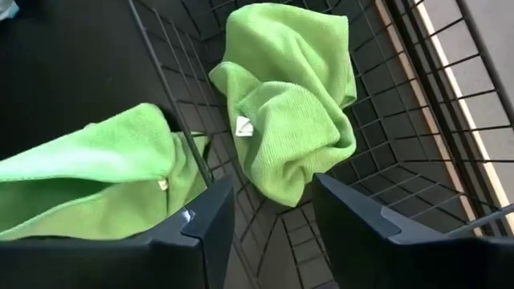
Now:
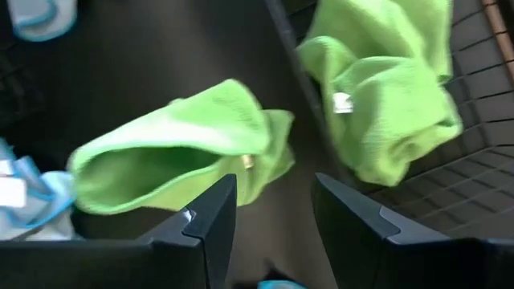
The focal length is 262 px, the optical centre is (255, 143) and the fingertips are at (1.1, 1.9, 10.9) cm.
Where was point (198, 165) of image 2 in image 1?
[85, 193]
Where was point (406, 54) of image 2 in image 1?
[304, 78]
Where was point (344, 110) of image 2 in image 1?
[245, 133]
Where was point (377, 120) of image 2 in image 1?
[262, 145]
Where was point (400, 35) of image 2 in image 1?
[297, 61]
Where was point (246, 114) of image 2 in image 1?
[155, 138]
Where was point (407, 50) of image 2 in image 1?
[304, 74]
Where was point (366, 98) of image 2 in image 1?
[260, 122]
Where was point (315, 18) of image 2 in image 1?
[226, 43]
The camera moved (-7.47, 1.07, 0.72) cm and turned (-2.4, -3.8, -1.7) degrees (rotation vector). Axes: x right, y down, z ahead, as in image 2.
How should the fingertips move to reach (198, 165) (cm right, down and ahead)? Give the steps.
Same point in image 1: (85, 193)
Lens distortion: small
Without the rotation = (85, 193) rotated by (2.4, 3.8, 1.7) degrees = (109, 175)
Shift in x = 109 - 198 = -89 px
Pixels from centre = 109 - 255 = -146 px
Depth = (focal length * move right - pixels from centre * move ahead) / shift = (262 * (-7.47) - (-146) * 0.72) / (-89) = (-1957.14 - (-105.12)) / (-89) = -1852.02 / (-89) = 20.8 cm
Right of the camera = (x - centre x) * depth / focal length = (198 - 255) * 20.8 / 262 = -4.5 cm
Down from the camera = (y - centre y) * depth / focal length = (165 - 143) * 20.8 / 262 = 1.7 cm
Offset = (right, down, depth) - fingertips = (-4.5, 1.7, 20.8) - (1.1, 1.9, 10.9) = (-5.6, -0.2, 9.9) cm
Between the fingers? no
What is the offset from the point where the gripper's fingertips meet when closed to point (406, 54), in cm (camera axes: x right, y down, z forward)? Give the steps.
Same point in image 1: (304, 78)
Lens distortion: small
Without the rotation = (304, 78) rotated by (2.4, 3.8, 1.7) degrees = (325, 67)
Shift in x = 325 - 406 = -81 px
Pixels from centre = 325 - 255 = 70 px
Depth = (focal length * move right - pixels from centre * move ahead) / shift = (262 * (-7.47) - 70 * 0.72) / (-81) = (-1957.14 - 50.4) / (-81) = -2007.54 / (-81) = 24.8 cm
Right of the camera ~ 14.5 cm
Down from the camera ~ -8.5 cm
Offset = (right, down, depth) - fingertips = (14.5, -8.5, 24.8) - (1.1, 1.9, 10.9) = (13.4, -10.4, 13.9) cm
Between the fingers? no
